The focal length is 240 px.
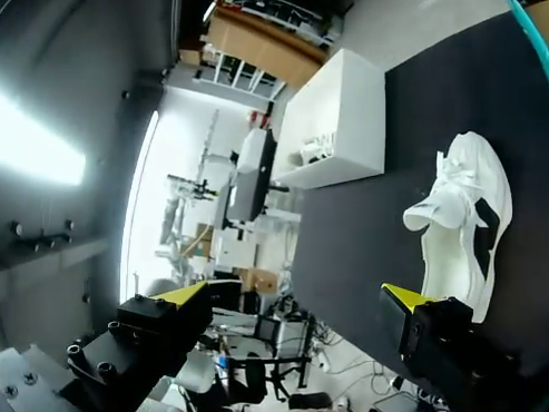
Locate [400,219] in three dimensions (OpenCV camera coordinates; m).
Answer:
(0.248, 0.028, 0.419)

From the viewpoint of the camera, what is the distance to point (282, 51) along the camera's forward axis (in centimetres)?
295.1

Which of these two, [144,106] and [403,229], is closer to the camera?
[403,229]

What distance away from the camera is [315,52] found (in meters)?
2.955

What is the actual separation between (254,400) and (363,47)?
3.967 metres

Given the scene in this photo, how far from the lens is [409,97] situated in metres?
0.431

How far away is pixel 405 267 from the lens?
1.249ft

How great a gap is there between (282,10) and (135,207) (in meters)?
4.576

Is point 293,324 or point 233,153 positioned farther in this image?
point 233,153

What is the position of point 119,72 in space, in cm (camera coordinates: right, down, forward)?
(-302.3, -248.4, 323.5)

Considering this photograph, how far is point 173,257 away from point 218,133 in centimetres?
412.3

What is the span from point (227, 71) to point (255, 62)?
1.666 meters

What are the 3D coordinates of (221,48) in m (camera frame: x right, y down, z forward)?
(-0.919, -2.507, 3.106)

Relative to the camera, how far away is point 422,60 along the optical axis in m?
0.391

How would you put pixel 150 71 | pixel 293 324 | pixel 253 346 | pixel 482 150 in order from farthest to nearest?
pixel 150 71 → pixel 253 346 → pixel 293 324 → pixel 482 150

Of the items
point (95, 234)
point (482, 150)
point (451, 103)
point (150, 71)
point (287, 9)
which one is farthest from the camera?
point (150, 71)

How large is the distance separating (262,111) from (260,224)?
2.930m

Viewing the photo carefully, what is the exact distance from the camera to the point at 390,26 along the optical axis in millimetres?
1660

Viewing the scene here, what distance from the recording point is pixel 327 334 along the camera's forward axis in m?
1.687

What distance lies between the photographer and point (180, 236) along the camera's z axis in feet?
7.964

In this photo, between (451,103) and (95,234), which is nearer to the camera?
(451,103)

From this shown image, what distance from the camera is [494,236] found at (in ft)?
0.664

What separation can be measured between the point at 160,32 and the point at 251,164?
4051 millimetres
